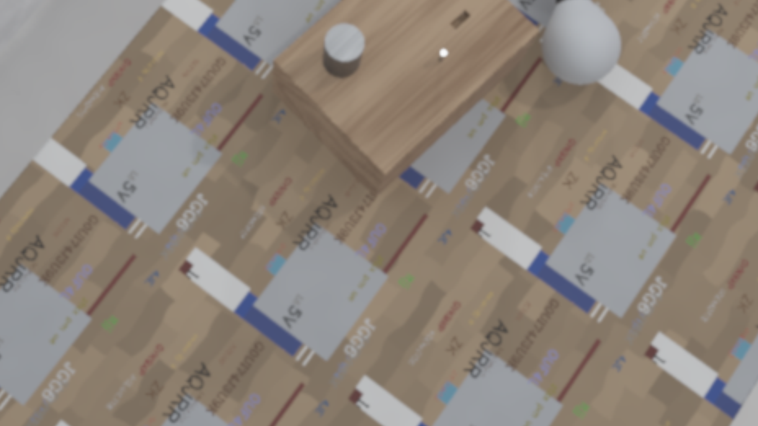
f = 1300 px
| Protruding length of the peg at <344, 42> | 4cm |
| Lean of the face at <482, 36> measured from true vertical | 90 degrees |
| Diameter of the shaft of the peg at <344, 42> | 3cm |
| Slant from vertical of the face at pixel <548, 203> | 90 degrees |
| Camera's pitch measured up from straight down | 12 degrees |
